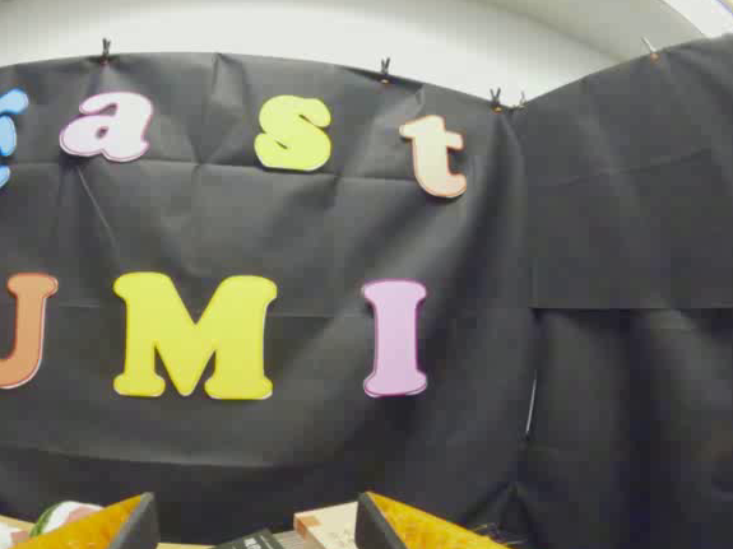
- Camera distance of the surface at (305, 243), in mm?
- ~997 mm
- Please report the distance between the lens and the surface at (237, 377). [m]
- ~0.850 m
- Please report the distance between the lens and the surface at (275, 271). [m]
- ~0.950 m
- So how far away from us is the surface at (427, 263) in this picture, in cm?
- ~107.4 cm
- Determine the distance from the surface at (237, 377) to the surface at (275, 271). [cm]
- ~29.6 cm
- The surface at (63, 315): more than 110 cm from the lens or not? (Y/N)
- N
